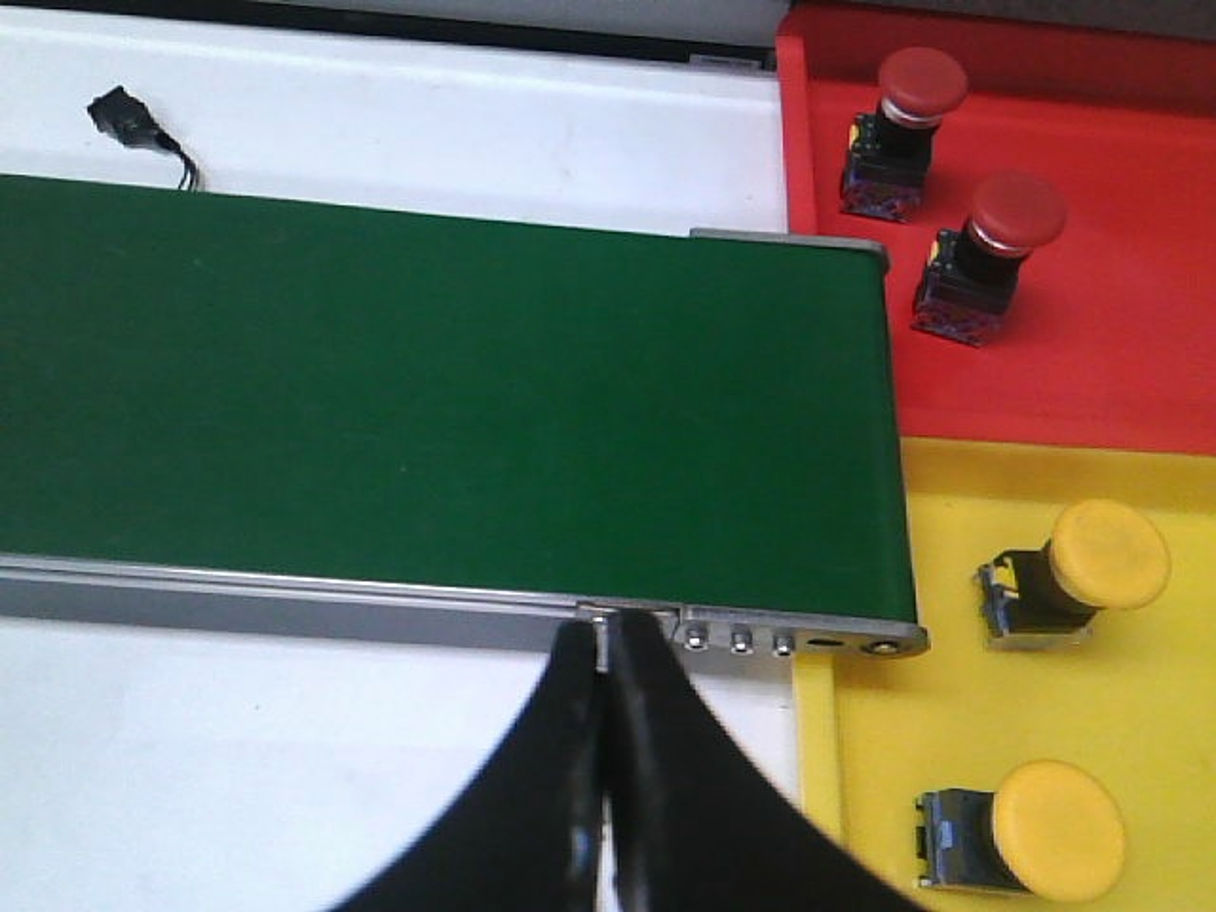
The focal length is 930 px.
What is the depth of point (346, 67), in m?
0.49
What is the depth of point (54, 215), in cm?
35.1
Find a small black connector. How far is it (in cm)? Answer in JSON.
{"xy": [130, 120], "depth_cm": 45.1}
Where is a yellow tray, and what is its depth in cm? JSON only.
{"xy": [952, 759], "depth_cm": 34.5}
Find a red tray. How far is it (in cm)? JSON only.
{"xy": [1102, 266], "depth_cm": 45.9}
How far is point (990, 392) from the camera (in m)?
0.42
